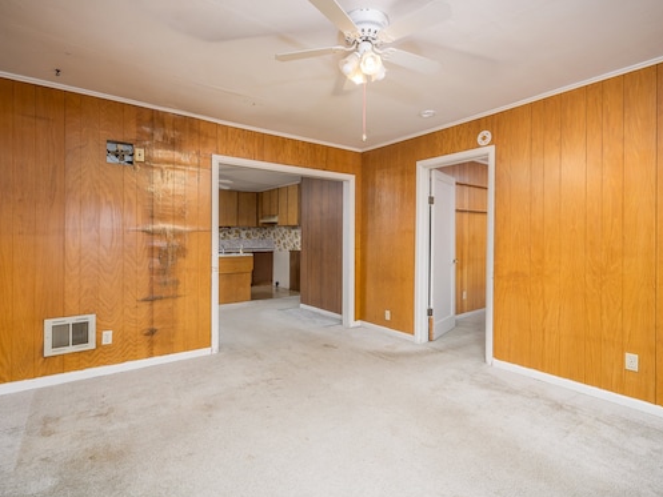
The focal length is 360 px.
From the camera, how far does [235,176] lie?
6.66 meters

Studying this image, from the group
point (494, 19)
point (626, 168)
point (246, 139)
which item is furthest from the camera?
point (246, 139)

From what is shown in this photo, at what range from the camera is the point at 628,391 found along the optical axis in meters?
2.63

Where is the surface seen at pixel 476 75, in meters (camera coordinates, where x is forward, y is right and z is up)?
(2.71, 1.14, 1.35)

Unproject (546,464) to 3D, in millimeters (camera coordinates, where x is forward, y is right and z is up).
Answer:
(1985, 1209, -1211)

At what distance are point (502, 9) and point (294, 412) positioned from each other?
287cm

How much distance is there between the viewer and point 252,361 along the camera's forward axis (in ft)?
12.0

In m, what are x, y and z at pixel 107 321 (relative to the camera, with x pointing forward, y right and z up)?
(3.34, -2.05, -0.67)

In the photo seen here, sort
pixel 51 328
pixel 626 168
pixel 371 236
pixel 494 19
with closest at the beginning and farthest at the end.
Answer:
1. pixel 494 19
2. pixel 626 168
3. pixel 51 328
4. pixel 371 236

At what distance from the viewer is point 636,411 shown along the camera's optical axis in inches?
101

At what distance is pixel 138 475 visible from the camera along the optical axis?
194 cm

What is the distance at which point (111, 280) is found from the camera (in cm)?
335

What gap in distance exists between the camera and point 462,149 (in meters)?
3.79

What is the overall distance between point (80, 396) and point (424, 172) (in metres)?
3.99

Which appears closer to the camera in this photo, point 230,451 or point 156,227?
point 230,451

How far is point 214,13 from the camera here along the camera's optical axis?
2037 mm

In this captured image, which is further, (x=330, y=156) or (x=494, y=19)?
(x=330, y=156)

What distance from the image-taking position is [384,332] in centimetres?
472

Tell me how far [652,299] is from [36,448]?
4172mm

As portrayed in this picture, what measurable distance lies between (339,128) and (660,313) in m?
3.35

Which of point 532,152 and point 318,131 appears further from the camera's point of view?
point 318,131

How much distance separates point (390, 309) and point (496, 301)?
4.97 feet

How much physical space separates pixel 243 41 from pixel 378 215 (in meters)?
2.97
